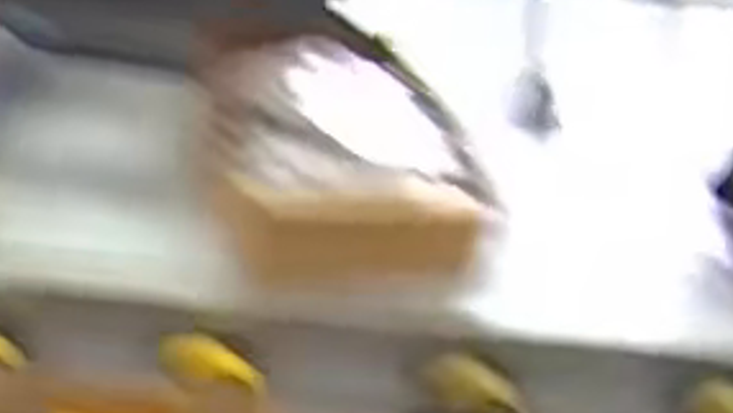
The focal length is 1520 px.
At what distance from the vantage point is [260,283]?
825 millimetres

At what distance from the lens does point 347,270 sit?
82.1cm

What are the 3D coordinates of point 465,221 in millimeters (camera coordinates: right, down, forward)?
(52, 8, 818)

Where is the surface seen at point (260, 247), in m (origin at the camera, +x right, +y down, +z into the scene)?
(-0.057, 0.022, 0.821)

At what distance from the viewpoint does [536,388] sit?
86.3 cm

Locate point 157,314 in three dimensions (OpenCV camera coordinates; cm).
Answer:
(-11.3, 5.8, 81.7)

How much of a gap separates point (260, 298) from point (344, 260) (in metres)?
0.051

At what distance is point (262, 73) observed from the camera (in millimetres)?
921

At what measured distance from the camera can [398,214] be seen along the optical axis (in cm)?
81.5

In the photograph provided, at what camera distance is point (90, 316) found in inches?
31.95

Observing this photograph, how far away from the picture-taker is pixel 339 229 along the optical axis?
2.682 ft

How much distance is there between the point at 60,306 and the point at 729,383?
36.0 centimetres

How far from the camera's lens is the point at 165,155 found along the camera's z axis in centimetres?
98.6

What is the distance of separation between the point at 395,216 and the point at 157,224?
211mm

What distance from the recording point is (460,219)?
0.817 m
